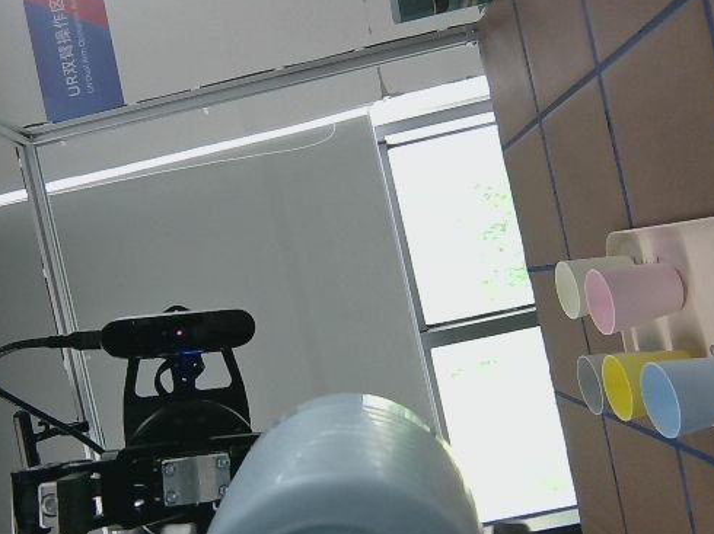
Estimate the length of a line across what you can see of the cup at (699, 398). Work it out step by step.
Real size ≈ 6.5 cm
Edges: (696, 360), (703, 428)
Apparent size = √((703 - 696)² + (428 - 360)²) = 68 px
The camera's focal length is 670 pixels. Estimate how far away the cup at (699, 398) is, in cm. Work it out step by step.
Distance = focal length · real size / apparent size = 670 · 6.5 / 68 = 64.0 cm
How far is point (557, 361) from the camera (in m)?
1.267
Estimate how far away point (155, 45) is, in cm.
245.1
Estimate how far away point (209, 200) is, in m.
2.592
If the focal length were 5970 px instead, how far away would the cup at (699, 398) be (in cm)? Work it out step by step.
Distance = focal length · real size / apparent size = 5970 · 6.5 / 68 = 570.7 cm
